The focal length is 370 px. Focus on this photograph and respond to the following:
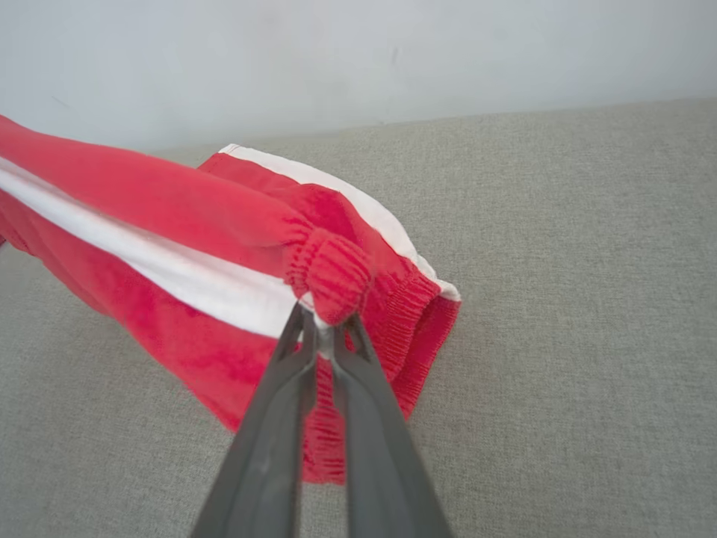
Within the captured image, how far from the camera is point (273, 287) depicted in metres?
0.118

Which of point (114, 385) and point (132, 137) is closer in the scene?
point (114, 385)

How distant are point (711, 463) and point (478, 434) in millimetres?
93

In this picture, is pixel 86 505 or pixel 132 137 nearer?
pixel 86 505

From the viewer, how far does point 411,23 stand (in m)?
0.387

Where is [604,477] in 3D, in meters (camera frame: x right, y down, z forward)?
(0.103, 0.087, 0.155)

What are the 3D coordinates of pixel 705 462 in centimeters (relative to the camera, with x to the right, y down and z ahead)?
(14.3, 8.0, 15.1)

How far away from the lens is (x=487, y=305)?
0.674ft

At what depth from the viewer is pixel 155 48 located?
0.454 m

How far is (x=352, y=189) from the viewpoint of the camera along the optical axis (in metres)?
0.274

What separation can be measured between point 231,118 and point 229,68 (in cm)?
7.7

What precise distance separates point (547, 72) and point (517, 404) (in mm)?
382

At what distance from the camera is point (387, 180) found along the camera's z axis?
0.932 ft

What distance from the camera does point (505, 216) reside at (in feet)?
0.786

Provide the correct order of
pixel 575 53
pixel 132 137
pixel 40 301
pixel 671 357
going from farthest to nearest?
1. pixel 132 137
2. pixel 575 53
3. pixel 40 301
4. pixel 671 357

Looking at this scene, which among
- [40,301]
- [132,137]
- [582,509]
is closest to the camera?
[582,509]

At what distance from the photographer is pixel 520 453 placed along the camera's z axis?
16.5 centimetres

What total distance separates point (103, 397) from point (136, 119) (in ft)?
1.638

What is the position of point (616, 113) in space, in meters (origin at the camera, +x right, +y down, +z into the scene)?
(0.204, -0.123, 0.294)

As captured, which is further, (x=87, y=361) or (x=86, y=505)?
(x=87, y=361)

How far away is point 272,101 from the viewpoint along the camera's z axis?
0.490m

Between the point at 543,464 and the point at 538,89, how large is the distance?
1.330ft

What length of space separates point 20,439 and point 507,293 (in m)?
0.317
